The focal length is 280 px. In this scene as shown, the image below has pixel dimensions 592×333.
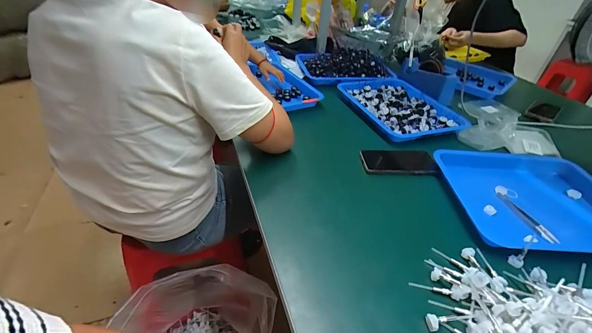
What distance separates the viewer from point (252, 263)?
39.00 inches

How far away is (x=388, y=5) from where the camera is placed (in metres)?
1.722

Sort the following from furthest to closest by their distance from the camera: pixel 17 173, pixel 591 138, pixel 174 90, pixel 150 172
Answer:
pixel 17 173 → pixel 591 138 → pixel 150 172 → pixel 174 90

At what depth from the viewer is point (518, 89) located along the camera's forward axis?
1.129 meters

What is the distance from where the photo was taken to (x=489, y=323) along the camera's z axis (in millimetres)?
339

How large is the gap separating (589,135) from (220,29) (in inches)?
40.16

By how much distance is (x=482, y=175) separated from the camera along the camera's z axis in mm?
633

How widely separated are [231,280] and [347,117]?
0.513 m

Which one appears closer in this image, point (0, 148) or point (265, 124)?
point (265, 124)

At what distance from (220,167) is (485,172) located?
665mm

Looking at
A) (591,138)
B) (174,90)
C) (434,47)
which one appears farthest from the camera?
(434,47)

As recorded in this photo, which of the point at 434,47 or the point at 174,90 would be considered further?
the point at 434,47

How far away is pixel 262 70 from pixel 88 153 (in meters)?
0.547

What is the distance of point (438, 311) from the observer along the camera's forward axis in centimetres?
37.6

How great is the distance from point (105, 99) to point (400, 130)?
0.623 m

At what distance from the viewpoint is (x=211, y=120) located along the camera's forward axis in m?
0.492

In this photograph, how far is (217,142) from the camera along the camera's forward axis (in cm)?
116.0

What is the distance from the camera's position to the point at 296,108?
79.2cm

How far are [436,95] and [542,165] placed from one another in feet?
1.172

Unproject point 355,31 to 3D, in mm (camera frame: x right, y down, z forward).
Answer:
(261, -594, 1230)

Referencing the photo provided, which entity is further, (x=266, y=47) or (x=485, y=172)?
(x=266, y=47)

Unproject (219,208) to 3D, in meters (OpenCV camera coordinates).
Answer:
(-0.188, 0.103, 0.687)

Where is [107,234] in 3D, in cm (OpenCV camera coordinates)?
(-88.5, 32.0, 131.3)
